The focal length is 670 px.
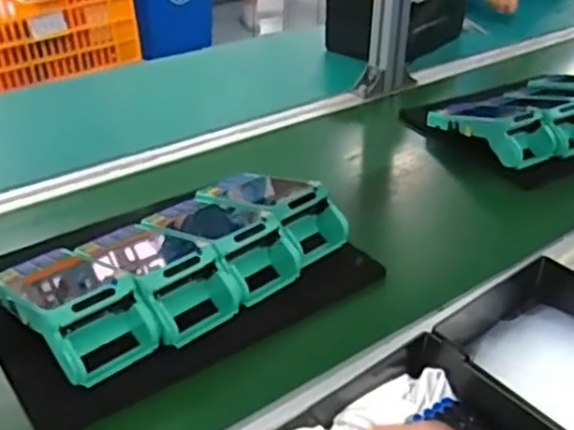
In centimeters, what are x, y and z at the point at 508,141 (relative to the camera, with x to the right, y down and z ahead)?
(28.7, -9.5, 85.1)

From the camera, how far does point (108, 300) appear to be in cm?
55.2

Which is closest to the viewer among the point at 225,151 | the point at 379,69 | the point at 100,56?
the point at 225,151

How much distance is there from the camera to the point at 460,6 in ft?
4.306

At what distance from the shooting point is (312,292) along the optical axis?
633mm

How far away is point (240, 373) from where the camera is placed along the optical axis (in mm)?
567

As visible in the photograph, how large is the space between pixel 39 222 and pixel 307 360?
0.400 m

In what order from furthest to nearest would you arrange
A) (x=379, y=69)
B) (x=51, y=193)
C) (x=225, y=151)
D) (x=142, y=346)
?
1. (x=379, y=69)
2. (x=225, y=151)
3. (x=51, y=193)
4. (x=142, y=346)

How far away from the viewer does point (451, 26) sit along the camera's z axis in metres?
1.330

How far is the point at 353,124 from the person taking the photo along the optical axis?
1.108 meters

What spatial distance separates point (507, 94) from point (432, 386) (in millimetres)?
645

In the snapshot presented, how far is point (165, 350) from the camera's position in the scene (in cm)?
56.5

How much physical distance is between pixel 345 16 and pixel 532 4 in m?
0.811

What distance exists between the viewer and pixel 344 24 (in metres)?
1.246

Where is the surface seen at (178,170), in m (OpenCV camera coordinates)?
(-0.149, -0.061, 0.925)

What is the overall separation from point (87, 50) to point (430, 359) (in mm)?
1541

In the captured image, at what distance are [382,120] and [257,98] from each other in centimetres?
47.9

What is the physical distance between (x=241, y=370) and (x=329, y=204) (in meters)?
0.210

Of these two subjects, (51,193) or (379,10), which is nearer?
(51,193)

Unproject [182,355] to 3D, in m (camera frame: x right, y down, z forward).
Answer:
(-0.088, 0.119, 0.567)

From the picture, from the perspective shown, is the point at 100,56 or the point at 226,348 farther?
the point at 100,56

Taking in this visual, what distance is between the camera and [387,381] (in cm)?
50.8

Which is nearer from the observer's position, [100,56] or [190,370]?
[190,370]
